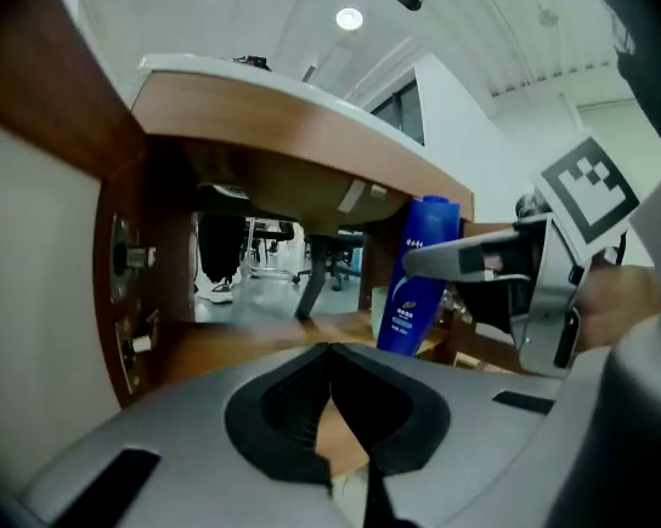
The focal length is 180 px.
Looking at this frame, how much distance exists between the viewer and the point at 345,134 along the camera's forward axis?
172mm

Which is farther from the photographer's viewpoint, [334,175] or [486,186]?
[486,186]

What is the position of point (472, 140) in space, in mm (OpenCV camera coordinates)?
(2067, -1759, 1943)

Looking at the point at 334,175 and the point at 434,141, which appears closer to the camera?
the point at 334,175

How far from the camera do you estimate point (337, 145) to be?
0.552 feet

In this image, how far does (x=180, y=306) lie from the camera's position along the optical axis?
295 millimetres

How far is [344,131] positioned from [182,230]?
0.34m

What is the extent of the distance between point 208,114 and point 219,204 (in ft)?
1.14

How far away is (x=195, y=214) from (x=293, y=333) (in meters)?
0.37

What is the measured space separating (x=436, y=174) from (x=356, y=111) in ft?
0.56

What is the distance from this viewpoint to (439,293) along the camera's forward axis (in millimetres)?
166

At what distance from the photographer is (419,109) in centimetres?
298.5

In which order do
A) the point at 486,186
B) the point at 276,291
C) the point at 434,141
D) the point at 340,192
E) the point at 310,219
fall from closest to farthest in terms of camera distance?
the point at 340,192
the point at 310,219
the point at 276,291
the point at 486,186
the point at 434,141

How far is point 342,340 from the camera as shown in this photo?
13.07 inches

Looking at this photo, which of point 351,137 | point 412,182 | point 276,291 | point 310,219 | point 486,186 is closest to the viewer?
point 351,137

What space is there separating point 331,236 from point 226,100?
275 mm

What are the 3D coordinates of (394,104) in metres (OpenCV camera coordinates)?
(1.578, -3.827, 3.424)

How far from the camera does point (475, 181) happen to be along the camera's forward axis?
6.654 ft

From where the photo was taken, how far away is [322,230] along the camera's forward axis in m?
0.35

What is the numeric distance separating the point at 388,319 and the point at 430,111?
389.5cm

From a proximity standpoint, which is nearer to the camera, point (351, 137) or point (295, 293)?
point (351, 137)

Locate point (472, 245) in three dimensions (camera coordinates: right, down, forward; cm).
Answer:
(10.0, -1.2, 11.2)

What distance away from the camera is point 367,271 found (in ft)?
2.14
